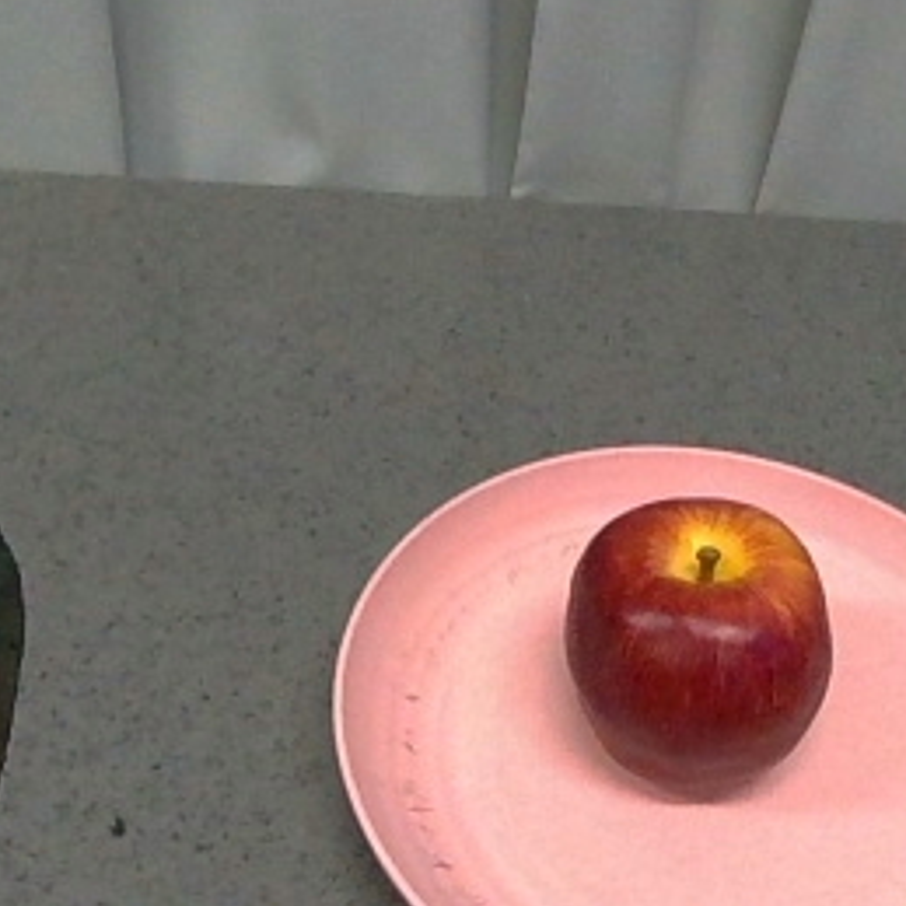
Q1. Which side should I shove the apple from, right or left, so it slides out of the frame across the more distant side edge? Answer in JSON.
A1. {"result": "right"}

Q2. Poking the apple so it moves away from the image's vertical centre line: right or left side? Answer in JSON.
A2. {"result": "left"}

